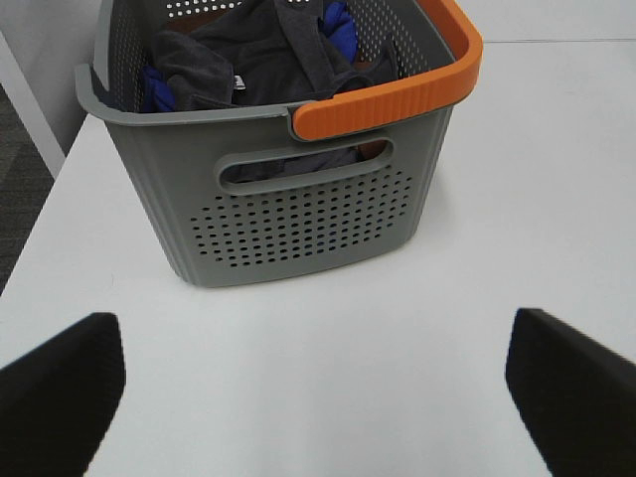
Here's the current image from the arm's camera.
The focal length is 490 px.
Any idea how far the spot at pixel (71,283) is from the towel at (254,55)? Round it.
=> approx. 12 inches
Any idea how far the spot at pixel (517,256) is from the basket at (299,214)? Round it.
=> approx. 8 inches
Any idea how far the spot at pixel (449,238) is from the spot at pixel (497,194)? Round it.
=> approx. 3 inches
Any idea how far the spot at pixel (201,207) is from the spot at pixel (63,406)? Round it.
=> approx. 10 inches
distance from camera to the towel at (254,55)? Round it.
=> approx. 22 inches
Determine whether the basket at (299,214) or the spot at pixel (86,298) is closer to the camera.
=> the basket at (299,214)
The spot at pixel (497,194) is how far from the camera? Round it.
=> approx. 20 inches
Which is the far one, the spot at pixel (517,256) or the spot at pixel (63,406)?
=> the spot at pixel (517,256)
